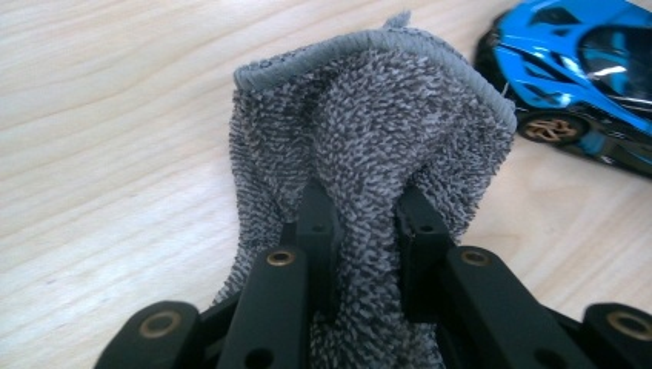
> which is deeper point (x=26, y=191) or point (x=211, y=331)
point (x=26, y=191)
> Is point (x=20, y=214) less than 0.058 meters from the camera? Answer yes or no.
no
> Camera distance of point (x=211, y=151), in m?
approx. 0.124 meters
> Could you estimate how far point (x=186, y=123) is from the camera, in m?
approx. 0.126 meters
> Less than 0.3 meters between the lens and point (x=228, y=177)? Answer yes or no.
yes
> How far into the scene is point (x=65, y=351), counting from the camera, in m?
approx. 0.102 meters
